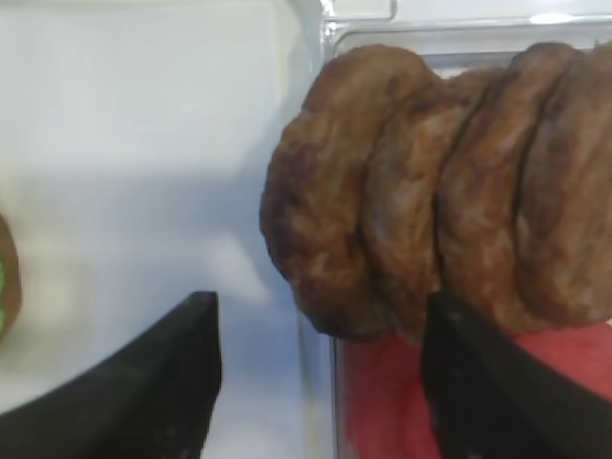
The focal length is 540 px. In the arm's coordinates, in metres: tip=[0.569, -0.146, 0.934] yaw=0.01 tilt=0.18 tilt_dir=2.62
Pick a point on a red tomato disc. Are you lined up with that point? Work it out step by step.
Red tomato disc: pixel (592, 354)
Where the gripper would land: (340, 305)
Error right in the picture ≈ 0.089 m
Error up in the picture ≈ -0.038 m
Picture right, in the arm's axes = (cos(yaw), sin(yaw)) = (cos(0.01), sin(0.01)) = (1.000, 0.010)
Picture up, in the arm's axes = (-sin(yaw), cos(yaw)) = (-0.010, 1.000)
Move = error right · picture right + error up · picture up = 0.089 · (1.000, 0.010) + (-0.038) · (-0.010, 1.000) = (0.089, -0.037) m
Target = tip + move = (0.569, -0.146) + (0.089, -0.037) = (0.658, -0.183) m
Distance to move = √(0.089² + (-0.037)²) = 0.096 m
Lined up (within 0.02 m)? 0.096 ≥ 0.02, so no
